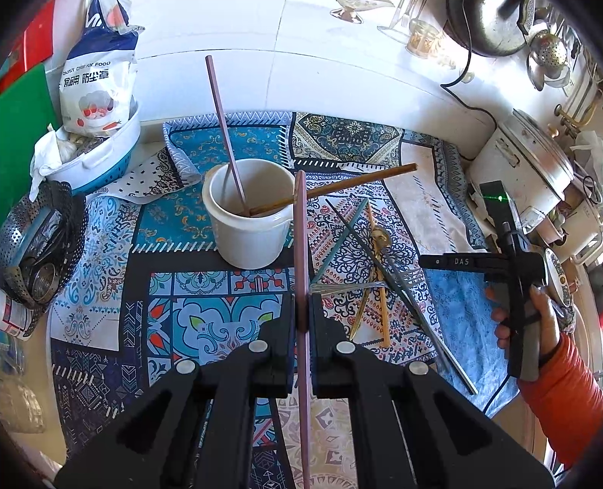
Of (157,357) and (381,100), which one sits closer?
(157,357)

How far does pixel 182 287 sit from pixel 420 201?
42.4 centimetres

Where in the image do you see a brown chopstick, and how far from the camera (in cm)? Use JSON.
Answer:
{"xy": [341, 187], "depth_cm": 16.1}

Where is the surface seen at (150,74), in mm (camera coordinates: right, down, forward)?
(-251, -282, 250)

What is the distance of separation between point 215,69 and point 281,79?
0.367 ft

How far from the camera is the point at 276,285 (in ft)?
0.864

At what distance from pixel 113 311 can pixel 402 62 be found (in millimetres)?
581

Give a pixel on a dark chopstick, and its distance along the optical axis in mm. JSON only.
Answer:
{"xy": [373, 258], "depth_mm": 310}

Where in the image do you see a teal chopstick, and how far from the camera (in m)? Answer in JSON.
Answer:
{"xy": [341, 237], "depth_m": 0.317}

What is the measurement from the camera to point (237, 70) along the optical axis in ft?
0.966

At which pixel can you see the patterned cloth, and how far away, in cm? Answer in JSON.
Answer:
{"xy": [180, 210], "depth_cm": 28.9}

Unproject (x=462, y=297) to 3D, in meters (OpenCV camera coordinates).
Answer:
(0.260, 0.086, 0.307)

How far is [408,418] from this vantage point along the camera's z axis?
54 mm

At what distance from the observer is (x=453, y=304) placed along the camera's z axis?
0.300 m

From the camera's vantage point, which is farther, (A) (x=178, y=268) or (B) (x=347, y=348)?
(A) (x=178, y=268)

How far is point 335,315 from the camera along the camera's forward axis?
0.259 meters

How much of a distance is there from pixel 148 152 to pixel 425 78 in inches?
21.31

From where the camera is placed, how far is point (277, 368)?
0.241ft

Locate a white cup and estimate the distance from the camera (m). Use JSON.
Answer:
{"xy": [249, 241], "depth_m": 0.214}

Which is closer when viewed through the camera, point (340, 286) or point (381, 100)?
point (340, 286)

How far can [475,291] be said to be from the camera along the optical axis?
323mm

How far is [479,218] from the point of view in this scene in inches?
17.63

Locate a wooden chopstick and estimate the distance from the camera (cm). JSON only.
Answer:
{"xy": [383, 309], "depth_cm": 27.2}
